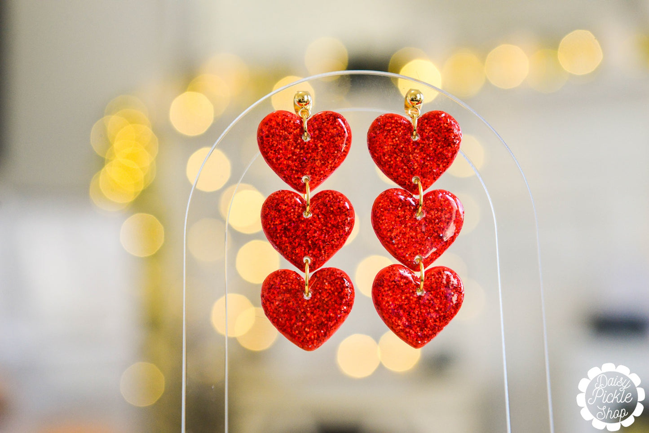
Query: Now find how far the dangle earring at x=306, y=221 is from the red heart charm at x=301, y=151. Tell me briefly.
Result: Around 1.7 centimeters.
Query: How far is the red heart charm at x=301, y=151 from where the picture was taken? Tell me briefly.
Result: Looks like 17.1 centimeters.
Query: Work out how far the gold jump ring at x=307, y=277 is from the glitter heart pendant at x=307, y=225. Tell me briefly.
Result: About 1.2 centimeters, straight-line.
